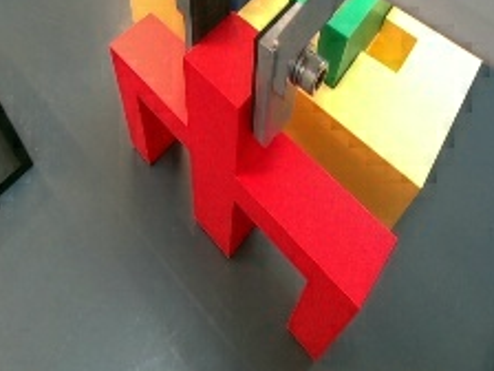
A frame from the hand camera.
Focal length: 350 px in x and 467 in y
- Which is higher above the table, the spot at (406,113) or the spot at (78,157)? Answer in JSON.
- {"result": "spot at (406,113)"}
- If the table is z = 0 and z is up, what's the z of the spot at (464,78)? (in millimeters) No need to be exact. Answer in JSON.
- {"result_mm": 53}
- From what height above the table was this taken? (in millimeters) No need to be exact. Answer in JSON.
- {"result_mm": 196}
